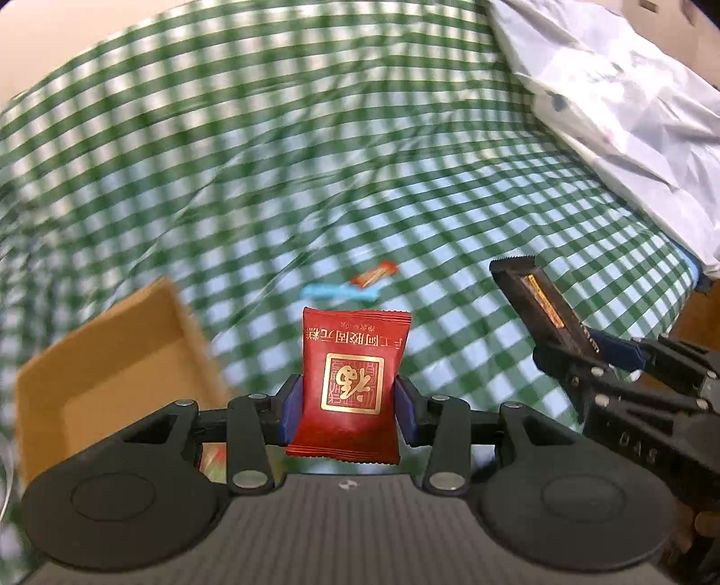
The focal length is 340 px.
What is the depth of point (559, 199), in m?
0.60
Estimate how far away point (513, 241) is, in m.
0.53
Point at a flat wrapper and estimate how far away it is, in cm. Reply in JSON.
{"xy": [337, 292], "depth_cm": 48.3}
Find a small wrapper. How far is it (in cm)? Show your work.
Pixel: (374, 274)
Opposite edges: (353, 285), (396, 264)
Apparent span = √((396 − 353)² + (285 − 264)²) = 48 px
True span ≈ 7.6 cm
Distance = focal length × true span ÷ apparent span = 340 × 7.6 ÷ 48 = 53.8 cm
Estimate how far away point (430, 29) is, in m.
0.54
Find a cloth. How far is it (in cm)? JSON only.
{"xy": [225, 157], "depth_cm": 52.7}
